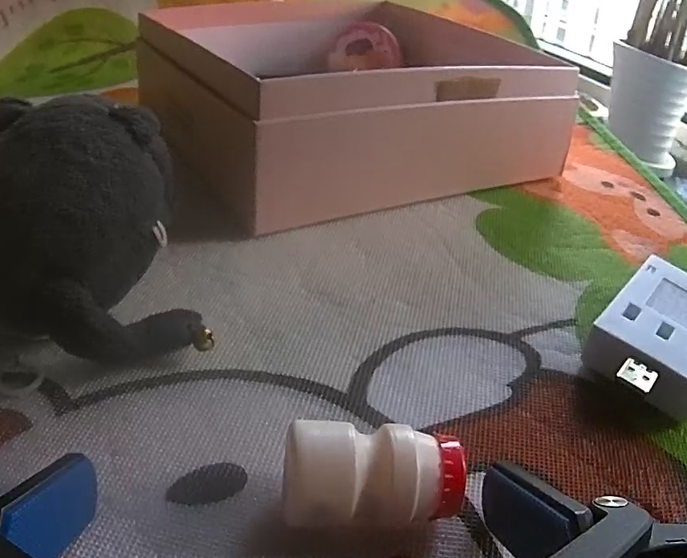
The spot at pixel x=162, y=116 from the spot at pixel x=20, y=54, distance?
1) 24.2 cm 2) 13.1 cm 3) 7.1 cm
1) 24.2 cm
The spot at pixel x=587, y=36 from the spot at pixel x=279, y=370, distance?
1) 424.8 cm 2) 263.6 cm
2) 263.6 cm
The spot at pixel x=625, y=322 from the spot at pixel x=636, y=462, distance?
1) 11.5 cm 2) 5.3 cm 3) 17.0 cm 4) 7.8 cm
2) 5.3 cm
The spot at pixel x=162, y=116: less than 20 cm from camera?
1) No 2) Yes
1) No
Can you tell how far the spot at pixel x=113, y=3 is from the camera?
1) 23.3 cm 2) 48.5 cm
2) 48.5 cm
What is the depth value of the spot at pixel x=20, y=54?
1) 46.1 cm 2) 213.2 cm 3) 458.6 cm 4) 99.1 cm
1) 46.1 cm
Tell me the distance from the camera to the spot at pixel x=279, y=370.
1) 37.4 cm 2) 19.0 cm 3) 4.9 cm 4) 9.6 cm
2) 19.0 cm
